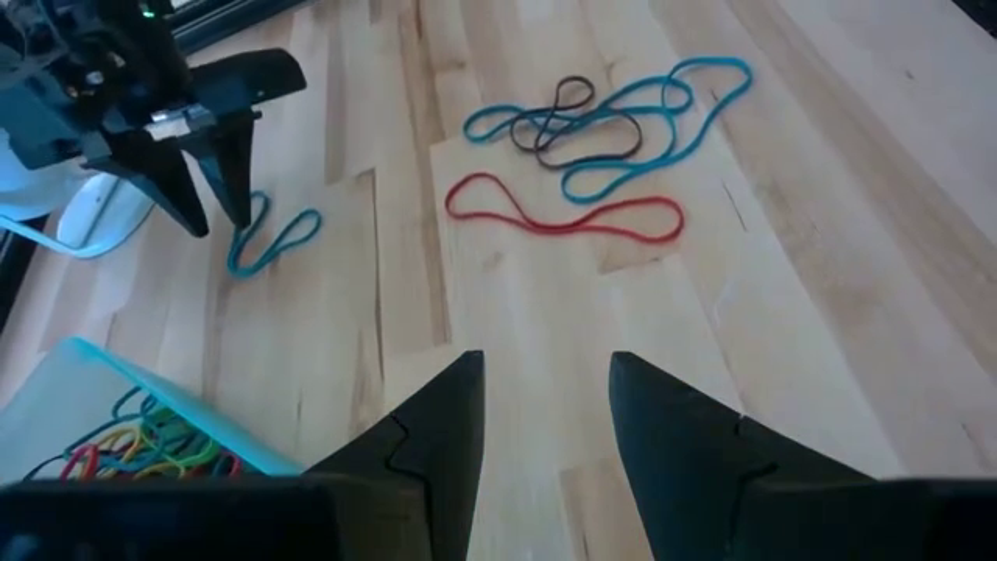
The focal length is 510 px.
what sideways move puts the gripper in line with the teal bin located at (81, 379)? In mm, please. -> 260 to the left
Does the robot need to move its hand up or down, as its camera sees things, to point at the teal bin located at (81, 379)? -> down
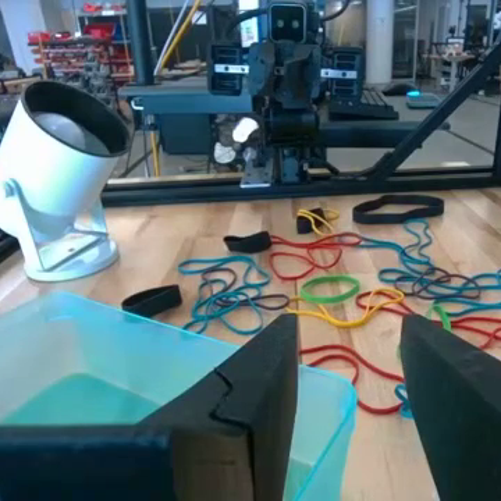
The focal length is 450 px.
what sideways move puts the gripper in line with the teal bin located at (70, 362)? In mm, please. -> 215 to the left
Does the robot need to move its hand up or down, as its camera sees things, to point at the teal bin located at (70, 362)? -> down
